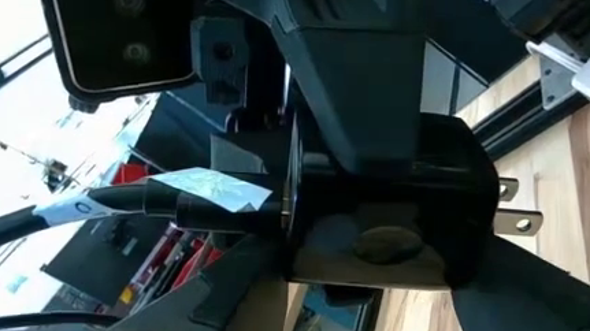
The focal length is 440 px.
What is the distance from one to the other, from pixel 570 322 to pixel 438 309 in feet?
1.496

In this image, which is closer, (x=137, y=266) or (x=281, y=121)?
(x=281, y=121)

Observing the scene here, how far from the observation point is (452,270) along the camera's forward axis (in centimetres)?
8.6

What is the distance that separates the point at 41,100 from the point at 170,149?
1025 millimetres

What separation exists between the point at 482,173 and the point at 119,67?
127 mm

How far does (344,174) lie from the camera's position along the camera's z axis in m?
0.078

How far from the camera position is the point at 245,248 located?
0.087 meters

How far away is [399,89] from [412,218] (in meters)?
0.024

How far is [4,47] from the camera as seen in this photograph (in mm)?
3541

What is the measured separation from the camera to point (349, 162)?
75 mm

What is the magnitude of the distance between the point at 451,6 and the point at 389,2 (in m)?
2.499

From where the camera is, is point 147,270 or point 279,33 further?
point 147,270

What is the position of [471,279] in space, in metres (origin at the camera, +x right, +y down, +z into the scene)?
(0.035, 0.023, 0.086)

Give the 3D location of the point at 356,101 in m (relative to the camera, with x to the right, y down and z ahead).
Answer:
(0.011, -0.012, 0.080)

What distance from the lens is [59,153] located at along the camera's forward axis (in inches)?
142.29

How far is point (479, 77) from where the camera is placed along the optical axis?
260.1cm

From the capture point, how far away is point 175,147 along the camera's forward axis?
3823 millimetres

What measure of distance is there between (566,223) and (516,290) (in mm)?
380

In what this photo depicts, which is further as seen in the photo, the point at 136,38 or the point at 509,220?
the point at 136,38

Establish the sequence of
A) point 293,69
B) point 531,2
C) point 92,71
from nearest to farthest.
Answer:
point 293,69 < point 92,71 < point 531,2

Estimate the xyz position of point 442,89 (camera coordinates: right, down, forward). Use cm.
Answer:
(118.8, -61.0, 346.6)

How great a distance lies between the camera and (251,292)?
0.232ft

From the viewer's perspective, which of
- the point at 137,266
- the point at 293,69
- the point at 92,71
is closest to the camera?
the point at 293,69
